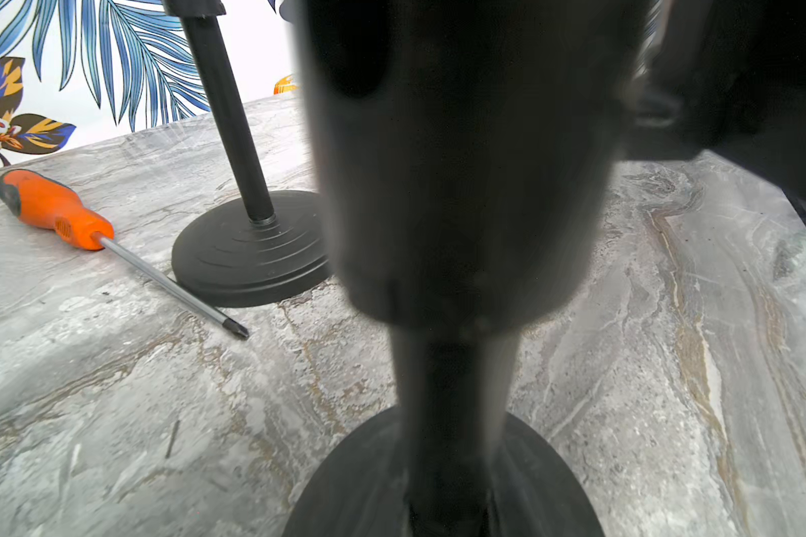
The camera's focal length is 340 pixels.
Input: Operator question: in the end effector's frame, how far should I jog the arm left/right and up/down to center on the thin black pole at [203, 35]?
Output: Left 120mm and up 104mm.
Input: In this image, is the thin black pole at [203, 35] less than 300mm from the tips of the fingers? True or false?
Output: True.
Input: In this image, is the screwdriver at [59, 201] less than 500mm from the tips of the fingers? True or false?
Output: True.
